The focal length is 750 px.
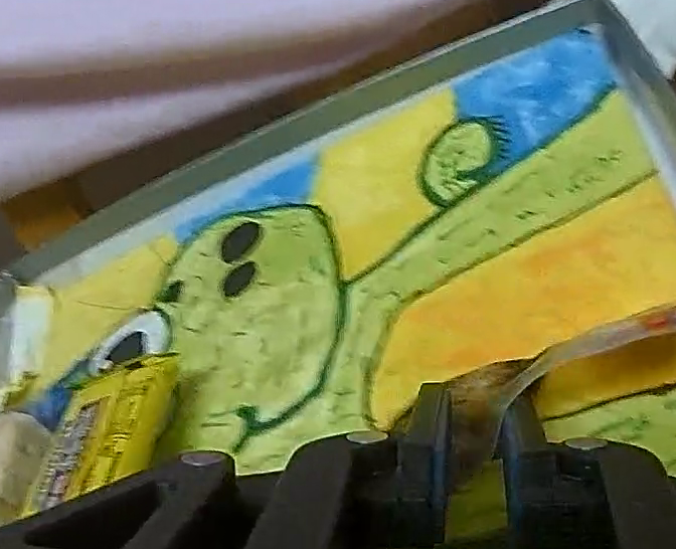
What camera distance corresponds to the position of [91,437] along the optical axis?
25.2cm

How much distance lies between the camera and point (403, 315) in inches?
10.29

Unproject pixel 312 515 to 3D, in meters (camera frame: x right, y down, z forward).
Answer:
(-0.003, 0.026, 0.080)

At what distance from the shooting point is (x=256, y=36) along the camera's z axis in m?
0.327

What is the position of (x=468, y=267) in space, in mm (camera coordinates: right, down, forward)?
(45, -2, 259)

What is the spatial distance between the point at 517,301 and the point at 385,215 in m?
0.082

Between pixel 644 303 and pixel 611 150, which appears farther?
pixel 611 150

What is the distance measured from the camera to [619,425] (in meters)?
0.185

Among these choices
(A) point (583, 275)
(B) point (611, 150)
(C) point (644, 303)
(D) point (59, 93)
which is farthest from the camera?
(D) point (59, 93)

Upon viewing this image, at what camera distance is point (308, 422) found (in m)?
0.252

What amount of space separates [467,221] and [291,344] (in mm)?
80

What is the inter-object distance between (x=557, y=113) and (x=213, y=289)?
0.166 meters

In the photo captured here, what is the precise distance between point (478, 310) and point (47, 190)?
0.281 m

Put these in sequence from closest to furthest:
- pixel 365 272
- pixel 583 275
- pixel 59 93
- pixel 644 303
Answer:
pixel 644 303 → pixel 583 275 → pixel 365 272 → pixel 59 93

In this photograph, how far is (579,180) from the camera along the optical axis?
0.840 feet

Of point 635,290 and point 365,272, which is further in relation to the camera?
point 365,272

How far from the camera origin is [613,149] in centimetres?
25.7

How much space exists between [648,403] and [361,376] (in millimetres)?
100

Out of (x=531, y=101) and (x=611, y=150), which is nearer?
(x=611, y=150)

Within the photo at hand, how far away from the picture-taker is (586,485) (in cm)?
9.4

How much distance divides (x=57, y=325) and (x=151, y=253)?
2.78 inches

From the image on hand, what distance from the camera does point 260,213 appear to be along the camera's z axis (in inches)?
13.69

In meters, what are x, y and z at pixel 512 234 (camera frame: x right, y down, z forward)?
(0.061, -0.014, 0.257)
